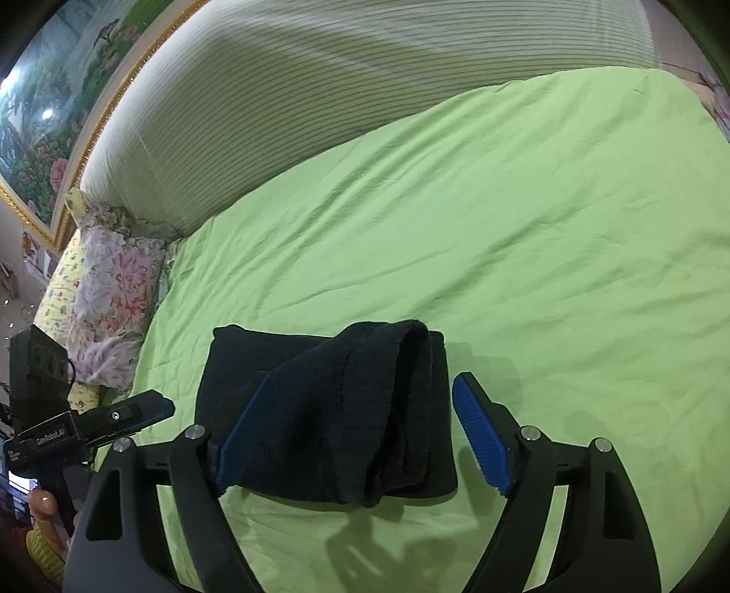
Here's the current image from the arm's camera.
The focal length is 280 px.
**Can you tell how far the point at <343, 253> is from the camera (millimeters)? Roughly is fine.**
It's 308 millimeters away.

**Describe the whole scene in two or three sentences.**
A folded black cloth lies on a light green sheet, between the blue-padded fingers of a dark gripper. Behind it is a large, pale striped headboard or cushion, with floral cushions and a gold-framed painting to the left. At the lower left, part of a hand and another dark device can be seen.

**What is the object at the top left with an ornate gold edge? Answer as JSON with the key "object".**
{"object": "framed painting"}

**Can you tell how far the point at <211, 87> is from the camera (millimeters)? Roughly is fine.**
The camera is 269 millimeters from the point at <211, 87>.

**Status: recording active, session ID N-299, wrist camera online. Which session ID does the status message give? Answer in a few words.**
Session ID N-299

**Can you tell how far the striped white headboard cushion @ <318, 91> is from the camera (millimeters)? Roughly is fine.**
The depth is 305 millimeters.

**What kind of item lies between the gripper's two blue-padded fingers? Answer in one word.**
Cloth

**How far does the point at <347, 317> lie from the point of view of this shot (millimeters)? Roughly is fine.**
It's 273 millimeters away.

